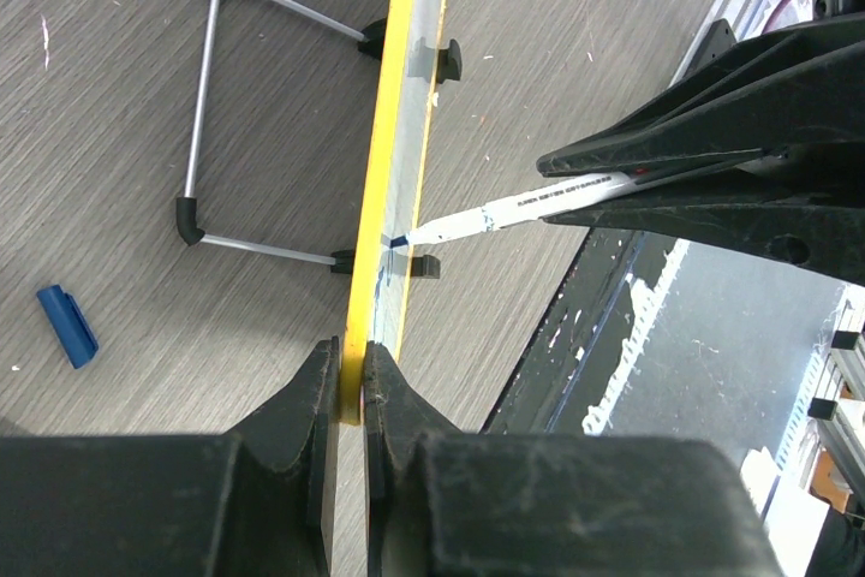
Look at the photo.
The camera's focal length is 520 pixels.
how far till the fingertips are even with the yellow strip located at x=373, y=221 1.6 centimeters more.
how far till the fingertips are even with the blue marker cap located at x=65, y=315 7.1 centimeters more.
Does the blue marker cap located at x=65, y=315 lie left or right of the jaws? For the blue marker cap located at x=65, y=315, it's left.
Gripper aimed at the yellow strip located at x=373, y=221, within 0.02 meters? no
